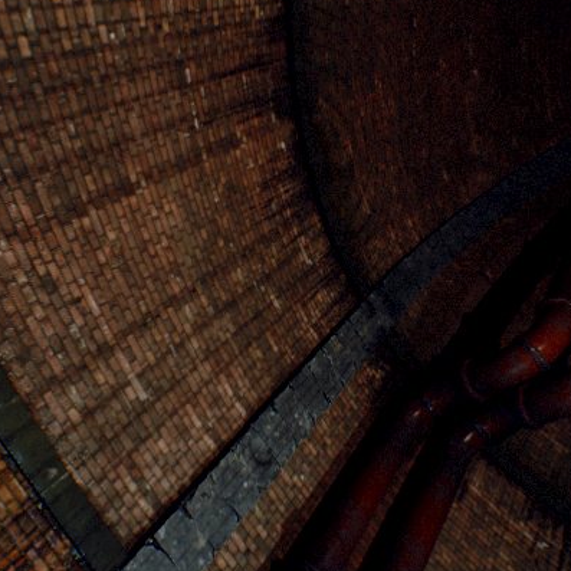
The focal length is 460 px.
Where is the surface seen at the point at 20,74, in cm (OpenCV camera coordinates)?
(-212, -171, 362)

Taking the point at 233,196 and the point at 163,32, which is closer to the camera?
the point at 163,32

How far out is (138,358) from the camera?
16.3ft

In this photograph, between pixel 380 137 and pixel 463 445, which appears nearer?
pixel 463 445

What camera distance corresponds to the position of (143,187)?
190 inches

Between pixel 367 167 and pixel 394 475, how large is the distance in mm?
4994

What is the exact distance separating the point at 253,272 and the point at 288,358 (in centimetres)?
131

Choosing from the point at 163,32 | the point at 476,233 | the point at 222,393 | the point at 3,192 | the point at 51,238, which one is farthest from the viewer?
the point at 476,233

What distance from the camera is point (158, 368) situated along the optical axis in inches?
202

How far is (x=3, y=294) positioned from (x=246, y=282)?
2.85 m

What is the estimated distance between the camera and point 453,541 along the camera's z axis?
673 cm

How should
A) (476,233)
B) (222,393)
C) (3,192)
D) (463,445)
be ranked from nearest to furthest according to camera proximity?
(3,192), (222,393), (463,445), (476,233)

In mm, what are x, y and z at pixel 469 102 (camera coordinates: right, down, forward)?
(3715, -3706, 8977)

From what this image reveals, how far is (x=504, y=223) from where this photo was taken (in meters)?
9.58

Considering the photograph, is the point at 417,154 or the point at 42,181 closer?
the point at 42,181

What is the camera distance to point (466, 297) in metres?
9.08

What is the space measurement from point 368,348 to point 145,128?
4582 millimetres

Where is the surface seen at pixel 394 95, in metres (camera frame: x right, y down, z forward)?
(1.99, -3.47, 8.11)

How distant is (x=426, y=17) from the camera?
780 cm

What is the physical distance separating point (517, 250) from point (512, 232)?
0.41m

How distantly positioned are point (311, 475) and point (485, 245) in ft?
19.7

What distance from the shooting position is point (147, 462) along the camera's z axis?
16.3ft

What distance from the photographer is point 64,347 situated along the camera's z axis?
14.4ft
